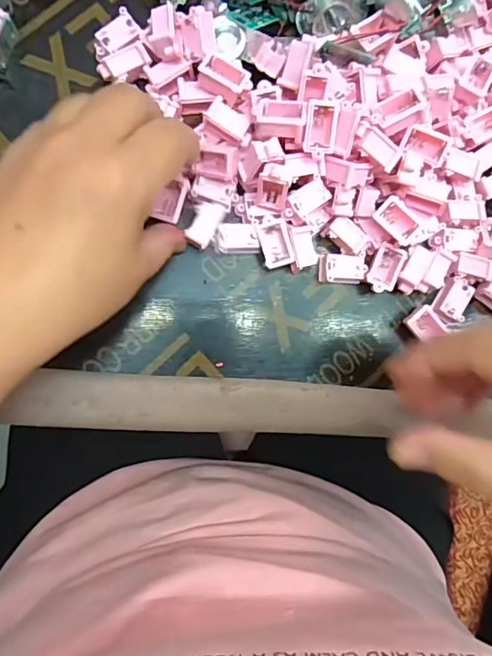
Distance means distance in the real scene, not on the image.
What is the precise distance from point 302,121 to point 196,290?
11.3cm

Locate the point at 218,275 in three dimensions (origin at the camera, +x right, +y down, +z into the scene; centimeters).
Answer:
(-1.7, -3.3, 31.0)

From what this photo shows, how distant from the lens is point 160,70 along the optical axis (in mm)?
293

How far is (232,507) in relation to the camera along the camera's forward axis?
34.1cm

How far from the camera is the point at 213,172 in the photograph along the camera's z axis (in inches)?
11.72

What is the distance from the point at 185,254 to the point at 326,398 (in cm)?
12.4

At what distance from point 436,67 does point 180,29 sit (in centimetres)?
15.8

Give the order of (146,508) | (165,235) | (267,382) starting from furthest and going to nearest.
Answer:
(146,508)
(267,382)
(165,235)

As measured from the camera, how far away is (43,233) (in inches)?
7.96

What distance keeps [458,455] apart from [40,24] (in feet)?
1.10

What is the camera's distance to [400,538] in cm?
39.5

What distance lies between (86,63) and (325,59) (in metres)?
0.14

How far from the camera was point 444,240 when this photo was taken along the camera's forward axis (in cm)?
32.0

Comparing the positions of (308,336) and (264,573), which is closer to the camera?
(264,573)

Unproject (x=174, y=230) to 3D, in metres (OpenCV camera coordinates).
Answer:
(-0.041, -0.055, 0.283)

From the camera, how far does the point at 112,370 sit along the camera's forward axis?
29.7cm

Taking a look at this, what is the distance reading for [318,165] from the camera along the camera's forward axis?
29.3 cm

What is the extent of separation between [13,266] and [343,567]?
0.812 ft

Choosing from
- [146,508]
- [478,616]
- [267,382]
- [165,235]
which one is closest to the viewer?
[165,235]

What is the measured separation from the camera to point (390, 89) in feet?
0.95

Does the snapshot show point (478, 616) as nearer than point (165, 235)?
No

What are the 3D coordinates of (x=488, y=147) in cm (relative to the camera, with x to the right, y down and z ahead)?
(16.0, -11.9, 32.9)
